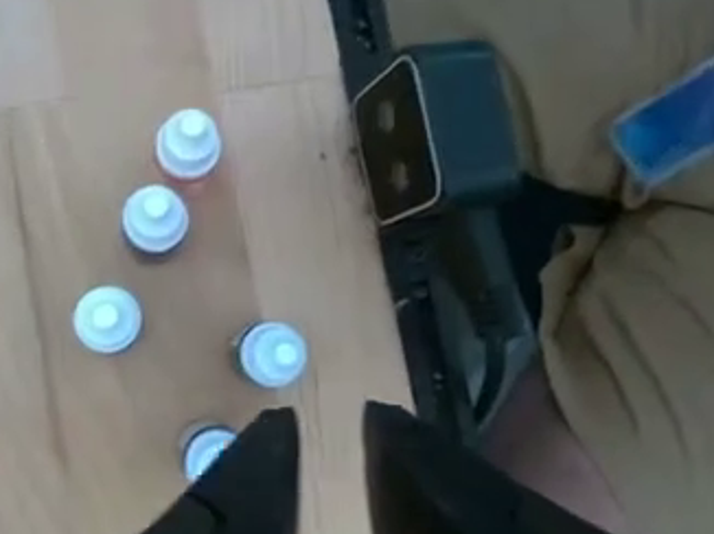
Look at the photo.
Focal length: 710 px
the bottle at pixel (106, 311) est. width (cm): 1.7
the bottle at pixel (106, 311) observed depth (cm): 17.9
